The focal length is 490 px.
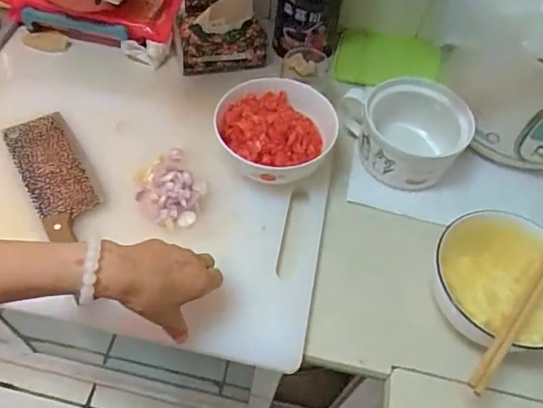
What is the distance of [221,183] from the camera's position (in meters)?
0.61

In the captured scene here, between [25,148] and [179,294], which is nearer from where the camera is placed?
[179,294]

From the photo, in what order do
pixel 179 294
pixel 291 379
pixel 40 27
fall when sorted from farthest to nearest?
pixel 291 379 → pixel 40 27 → pixel 179 294

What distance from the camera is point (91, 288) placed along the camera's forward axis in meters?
0.38

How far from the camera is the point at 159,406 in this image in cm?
114.2

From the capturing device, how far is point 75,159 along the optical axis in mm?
607

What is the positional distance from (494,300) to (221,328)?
281 millimetres

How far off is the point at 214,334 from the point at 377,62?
562 mm

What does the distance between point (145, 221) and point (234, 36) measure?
1.030ft

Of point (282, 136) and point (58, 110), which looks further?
point (58, 110)

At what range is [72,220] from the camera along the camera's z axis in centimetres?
54.5

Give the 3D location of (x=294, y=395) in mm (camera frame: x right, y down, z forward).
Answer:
(48, 405, 1053)

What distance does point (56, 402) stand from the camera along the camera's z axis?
1.15 metres

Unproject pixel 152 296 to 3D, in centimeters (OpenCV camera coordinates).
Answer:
(-9.9, 7.7, 40.8)

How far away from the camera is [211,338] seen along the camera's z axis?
504 millimetres

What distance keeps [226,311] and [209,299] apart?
0.02m

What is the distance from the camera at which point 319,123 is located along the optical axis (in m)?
0.63

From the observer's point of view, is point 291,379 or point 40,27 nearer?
point 40,27

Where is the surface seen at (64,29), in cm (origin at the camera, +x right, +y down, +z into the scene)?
(-31.1, -26.1, 72.3)

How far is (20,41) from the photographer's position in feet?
2.41

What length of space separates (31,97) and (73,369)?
2.323 feet

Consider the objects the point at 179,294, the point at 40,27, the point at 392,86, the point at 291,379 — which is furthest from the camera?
the point at 291,379

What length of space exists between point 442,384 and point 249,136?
0.34m
